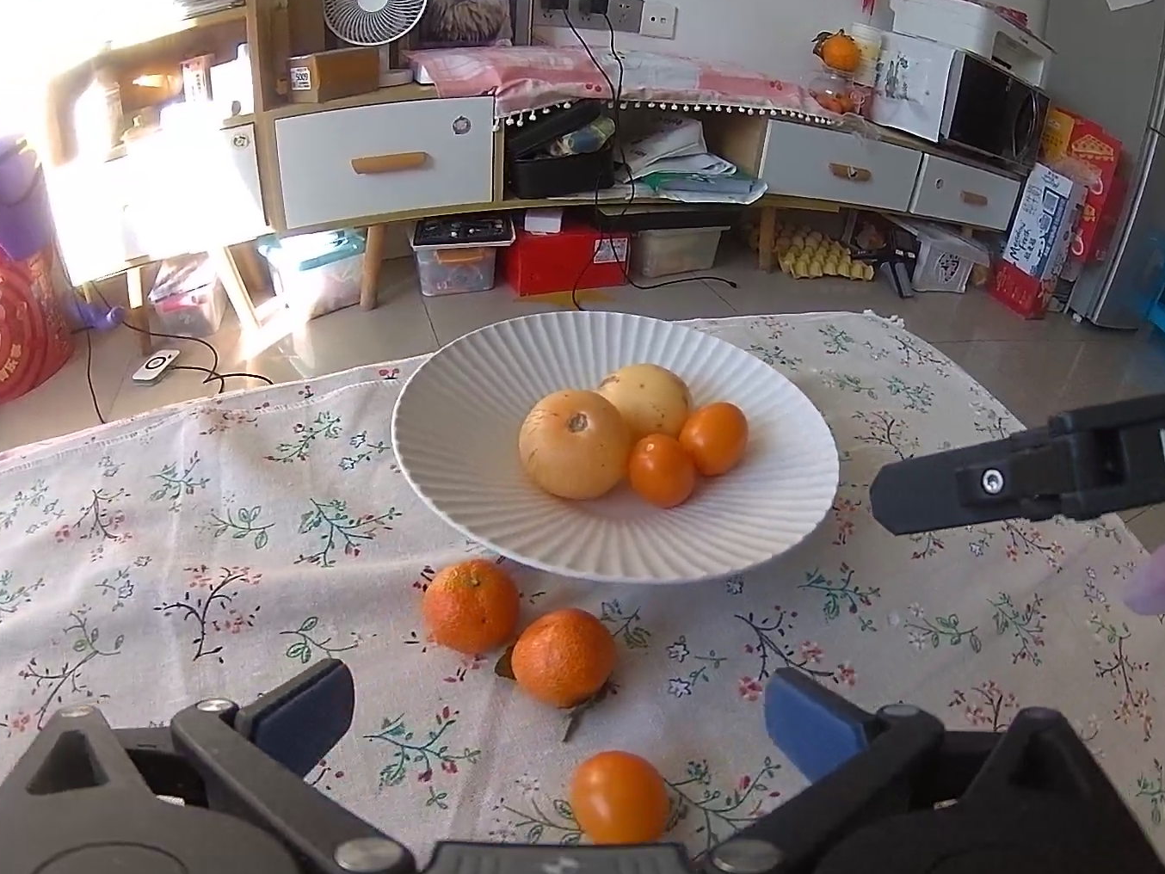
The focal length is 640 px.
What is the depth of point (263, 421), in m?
0.352
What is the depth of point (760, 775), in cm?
21.4
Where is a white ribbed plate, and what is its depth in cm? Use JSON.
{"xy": [751, 535], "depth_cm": 25.7}
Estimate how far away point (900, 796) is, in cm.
7.4
